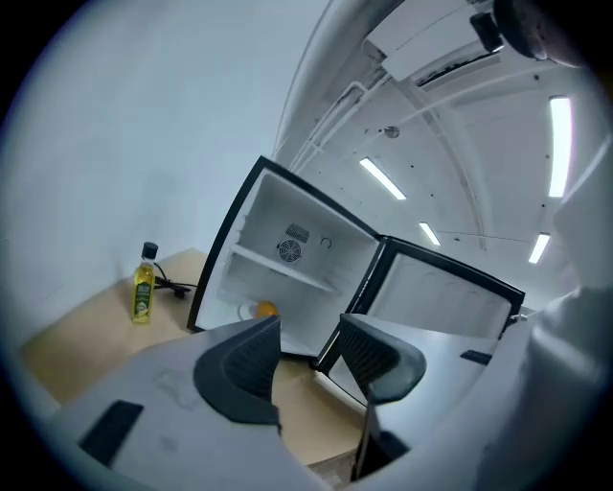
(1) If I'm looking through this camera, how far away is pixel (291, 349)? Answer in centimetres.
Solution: Estimated at 36.8 cm.
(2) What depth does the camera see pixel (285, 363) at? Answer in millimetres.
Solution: It's roughly 350 mm from the lens.
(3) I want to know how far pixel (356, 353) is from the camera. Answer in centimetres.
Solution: About 7.2 cm from the camera.
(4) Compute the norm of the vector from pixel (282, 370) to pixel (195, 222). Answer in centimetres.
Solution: They're about 83.5 cm apart.
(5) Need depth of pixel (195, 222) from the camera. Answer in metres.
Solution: It's roughly 0.701 m from the lens.
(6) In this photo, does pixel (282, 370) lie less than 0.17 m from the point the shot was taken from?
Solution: No
